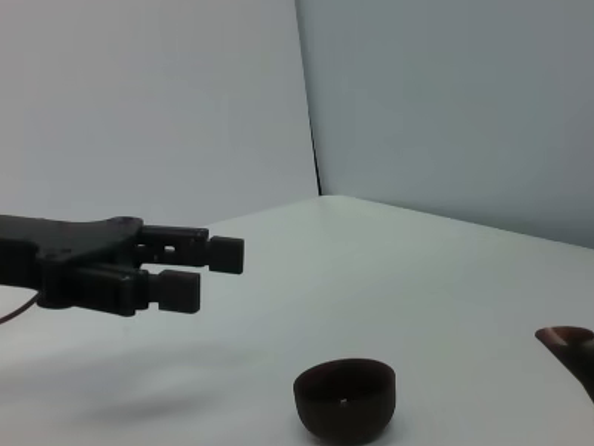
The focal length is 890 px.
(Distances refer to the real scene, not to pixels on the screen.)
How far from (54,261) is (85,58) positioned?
44.6cm

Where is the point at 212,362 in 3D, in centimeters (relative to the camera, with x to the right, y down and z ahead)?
(-5.3, 8.7, 56.3)

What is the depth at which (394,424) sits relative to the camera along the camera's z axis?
0.451 metres

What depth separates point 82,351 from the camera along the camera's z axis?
61.1 centimetres

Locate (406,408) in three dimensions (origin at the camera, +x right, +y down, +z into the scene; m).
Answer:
(0.057, 0.096, 0.466)

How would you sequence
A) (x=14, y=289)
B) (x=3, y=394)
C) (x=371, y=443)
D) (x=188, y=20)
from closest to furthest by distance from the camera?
(x=371, y=443)
(x=3, y=394)
(x=14, y=289)
(x=188, y=20)

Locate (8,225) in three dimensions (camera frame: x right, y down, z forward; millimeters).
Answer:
(-152, 2, 479)

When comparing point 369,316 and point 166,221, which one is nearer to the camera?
point 369,316

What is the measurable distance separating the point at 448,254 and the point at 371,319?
147mm

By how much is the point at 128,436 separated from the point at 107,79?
1.533ft

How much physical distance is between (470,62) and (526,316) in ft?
0.911

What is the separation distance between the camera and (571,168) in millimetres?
703

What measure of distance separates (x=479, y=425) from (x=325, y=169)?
58.2cm

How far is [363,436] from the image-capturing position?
42.9 cm

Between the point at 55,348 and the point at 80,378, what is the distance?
67 mm

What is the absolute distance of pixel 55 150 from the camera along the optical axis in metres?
0.847

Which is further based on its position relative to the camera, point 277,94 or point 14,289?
point 277,94

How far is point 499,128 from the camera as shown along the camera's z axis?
29.76 inches

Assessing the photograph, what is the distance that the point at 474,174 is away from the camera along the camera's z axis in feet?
2.616

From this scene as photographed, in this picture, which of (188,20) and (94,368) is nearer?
(94,368)

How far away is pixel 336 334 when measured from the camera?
581 millimetres

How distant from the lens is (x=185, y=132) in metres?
0.911

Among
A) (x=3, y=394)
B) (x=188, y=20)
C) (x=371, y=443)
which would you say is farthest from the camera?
(x=188, y=20)
